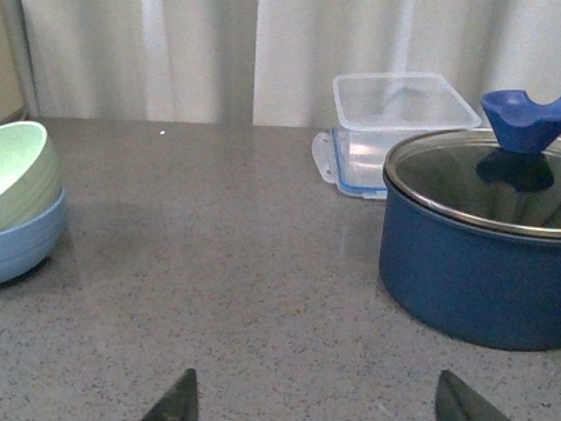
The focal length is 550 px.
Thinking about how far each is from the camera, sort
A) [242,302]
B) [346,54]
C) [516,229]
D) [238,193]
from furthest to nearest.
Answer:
1. [346,54]
2. [238,193]
3. [242,302]
4. [516,229]

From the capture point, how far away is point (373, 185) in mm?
532

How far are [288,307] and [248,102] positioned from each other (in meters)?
0.45

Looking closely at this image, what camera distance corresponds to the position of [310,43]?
0.70 metres

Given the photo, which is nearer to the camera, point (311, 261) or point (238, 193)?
point (311, 261)

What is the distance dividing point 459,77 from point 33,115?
0.57 meters

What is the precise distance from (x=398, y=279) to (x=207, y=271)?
0.14 m

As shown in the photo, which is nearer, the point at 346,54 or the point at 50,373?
the point at 50,373

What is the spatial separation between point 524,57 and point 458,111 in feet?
0.44

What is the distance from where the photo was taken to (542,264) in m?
0.30

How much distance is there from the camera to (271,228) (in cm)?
47.6

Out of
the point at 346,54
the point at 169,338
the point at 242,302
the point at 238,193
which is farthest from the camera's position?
the point at 346,54

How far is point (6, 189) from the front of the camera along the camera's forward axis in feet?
1.11

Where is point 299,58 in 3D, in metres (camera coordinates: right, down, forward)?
(0.023, -0.189, 0.710)

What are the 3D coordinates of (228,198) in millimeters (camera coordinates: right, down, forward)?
(-50, -11, 533)

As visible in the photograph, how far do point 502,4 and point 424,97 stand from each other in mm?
132

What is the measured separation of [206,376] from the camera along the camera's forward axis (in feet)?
1.01

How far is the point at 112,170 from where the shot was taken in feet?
1.95

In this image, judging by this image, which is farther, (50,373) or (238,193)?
(238,193)

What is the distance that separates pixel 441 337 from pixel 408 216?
0.262 ft

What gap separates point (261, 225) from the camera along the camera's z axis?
1.569 feet

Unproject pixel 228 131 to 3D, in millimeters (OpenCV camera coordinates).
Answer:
(-67, -100, 714)

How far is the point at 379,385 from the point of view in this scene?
304 mm
